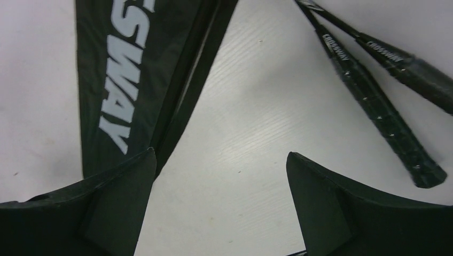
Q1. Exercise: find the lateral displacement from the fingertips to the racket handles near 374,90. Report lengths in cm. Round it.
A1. Something like 15 centimetres to the right.

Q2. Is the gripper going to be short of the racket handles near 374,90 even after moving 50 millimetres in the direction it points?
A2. yes

